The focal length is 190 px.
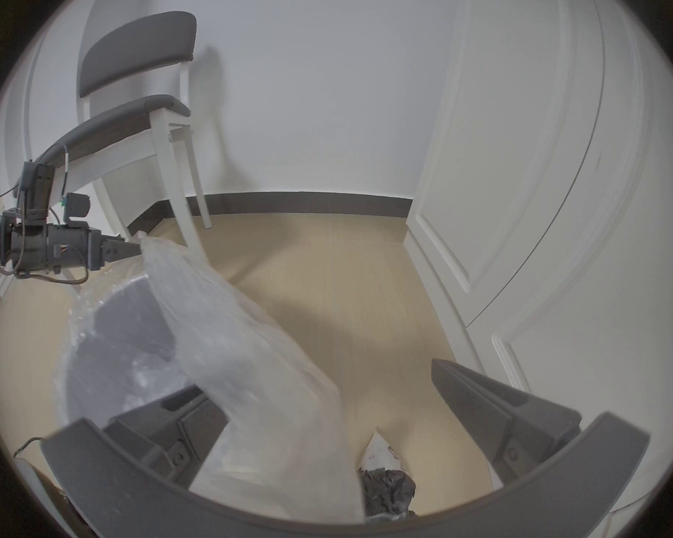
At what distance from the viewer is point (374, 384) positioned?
0.324 m

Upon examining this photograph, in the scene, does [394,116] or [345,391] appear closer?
[345,391]

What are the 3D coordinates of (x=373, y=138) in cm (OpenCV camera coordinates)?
(12.9, -46.5, 58.8)

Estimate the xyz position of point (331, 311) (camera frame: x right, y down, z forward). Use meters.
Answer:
(-0.011, 0.101, 0.440)

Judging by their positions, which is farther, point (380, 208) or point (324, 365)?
point (380, 208)

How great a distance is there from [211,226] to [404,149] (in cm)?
80.6

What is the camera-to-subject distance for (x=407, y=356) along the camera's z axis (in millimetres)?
367

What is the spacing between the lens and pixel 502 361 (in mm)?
221

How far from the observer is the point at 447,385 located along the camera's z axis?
72mm

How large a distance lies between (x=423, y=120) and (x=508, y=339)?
2.369 ft

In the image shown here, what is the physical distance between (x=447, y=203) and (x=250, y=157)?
2.179 feet

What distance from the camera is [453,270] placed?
1.215 ft

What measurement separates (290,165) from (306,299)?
499 mm

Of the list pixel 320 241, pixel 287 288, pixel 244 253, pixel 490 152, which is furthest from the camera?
pixel 320 241

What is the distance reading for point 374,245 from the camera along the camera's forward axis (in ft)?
2.128

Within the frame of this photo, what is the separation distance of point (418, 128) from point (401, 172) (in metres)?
0.181

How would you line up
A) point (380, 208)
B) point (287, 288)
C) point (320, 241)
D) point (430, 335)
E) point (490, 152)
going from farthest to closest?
point (380, 208)
point (320, 241)
point (287, 288)
point (430, 335)
point (490, 152)

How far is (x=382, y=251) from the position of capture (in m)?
0.629

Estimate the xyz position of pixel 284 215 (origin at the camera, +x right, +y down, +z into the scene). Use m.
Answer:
(-0.213, -0.219, 0.753)

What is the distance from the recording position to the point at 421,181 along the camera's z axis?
1.631ft

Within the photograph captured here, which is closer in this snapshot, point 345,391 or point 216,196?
point 345,391

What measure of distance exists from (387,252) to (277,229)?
0.403m

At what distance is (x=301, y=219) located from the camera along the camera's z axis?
0.739 meters
